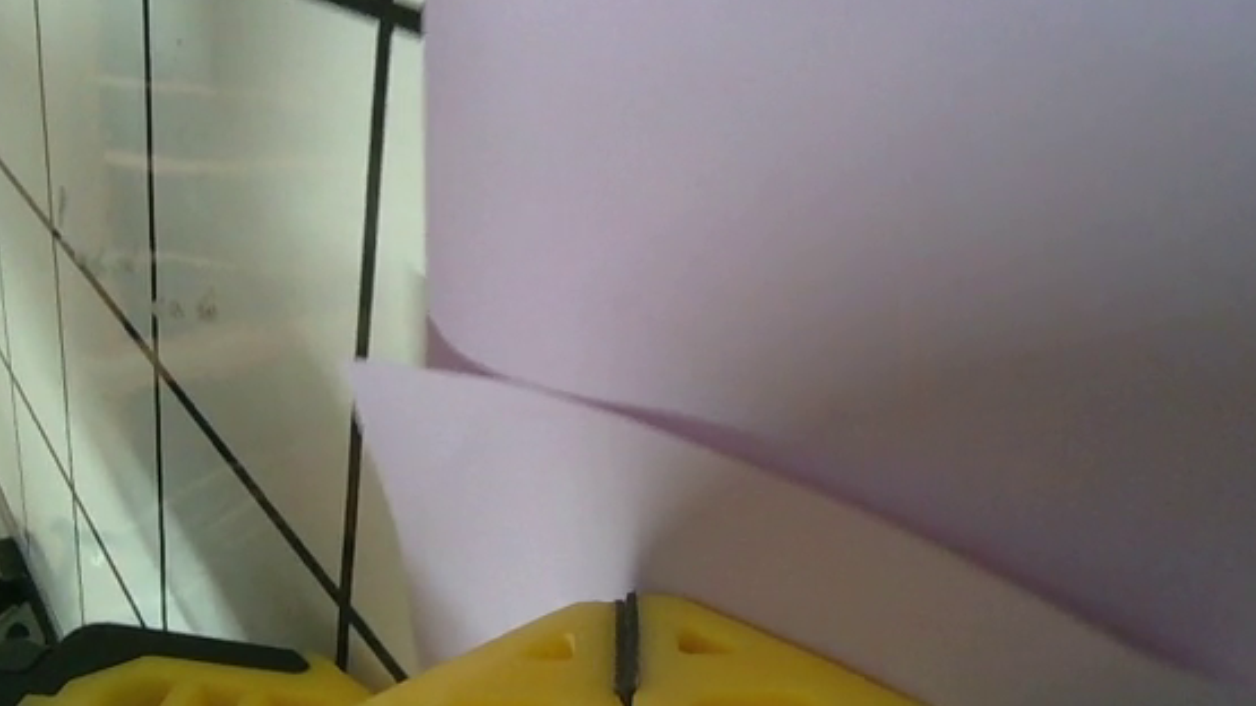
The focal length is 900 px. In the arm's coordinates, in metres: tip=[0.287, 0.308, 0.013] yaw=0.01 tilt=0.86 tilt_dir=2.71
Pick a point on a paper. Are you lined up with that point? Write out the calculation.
Paper: at (537, 503)
Going straight down, the gripper lands at: (661, 636)
Offset right in the picture ≈ -0.021 m
Offset up in the picture ≈ 0.010 m
Picture right, in the arm's axes = (cos(yaw), sin(yaw)) = (cos(0.01), sin(0.01)) = (1.000, 0.010)
Picture up, in the arm's axes = (-sin(yaw), cos(yaw)) = (-0.010, 1.000)
Move = offset right × picture right + offset up × picture up = -0.021 × (1.000, 0.010) + 0.010 × (-0.010, 1.000) = (-0.021, 0.010) m
Target = tip + move = (0.287, 0.308) + (-0.021, 0.010) = (0.266, 0.318) m
Length of the move = √((-0.021)² + 0.010²) = 0.023 m
Lined up (within 0.02 m)? 0.023 ≥ 0.02, so no
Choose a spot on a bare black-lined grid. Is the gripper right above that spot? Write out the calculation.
Bare black-lined grid: at (372, 5)
Going straight down, the gripper lands at: (661, 636)
Offset right in the picture ≈ -0.049 m
Offset up in the picture ≈ 0.074 m
Picture right, in the arm's axes = (cos(yaw), sin(yaw)) = (cos(0.01), sin(0.01)) = (1.000, 0.010)
Picture up, in the arm's axes = (-sin(yaw), cos(yaw)) = (-0.010, 1.000)
Move = offset right × picture right + offset up × picture up = -0.049 × (1.000, 0.010) + 0.074 × (-0.010, 1.000) = (-0.050, 0.074) m
Target = tip + move = (0.287, 0.308) + (-0.050, 0.074) = (0.237, 0.382) m
Length of the move = √((-0.050)² + 0.074²) = 0.089 m
Lined up (within 0.02 m)? 0.089 ≥ 0.02, so no
